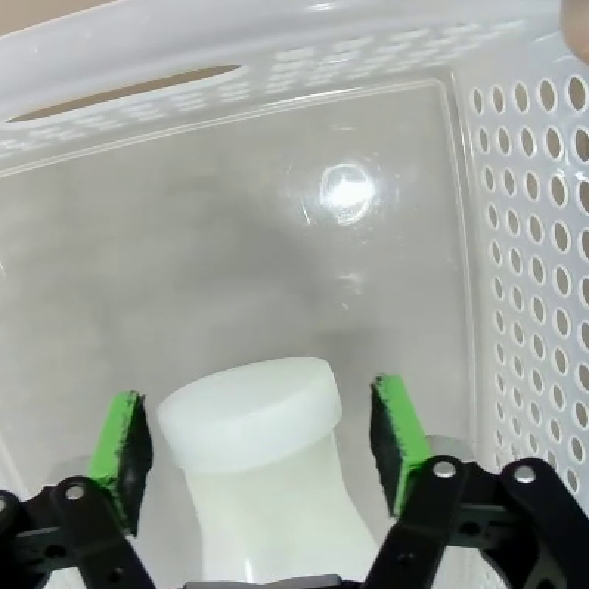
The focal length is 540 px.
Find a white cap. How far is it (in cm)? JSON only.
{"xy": [244, 417], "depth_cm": 13.3}
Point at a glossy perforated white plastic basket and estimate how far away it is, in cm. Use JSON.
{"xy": [378, 180], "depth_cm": 16.3}
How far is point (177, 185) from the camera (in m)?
0.163
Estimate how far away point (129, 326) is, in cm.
17.4
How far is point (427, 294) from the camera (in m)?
0.173
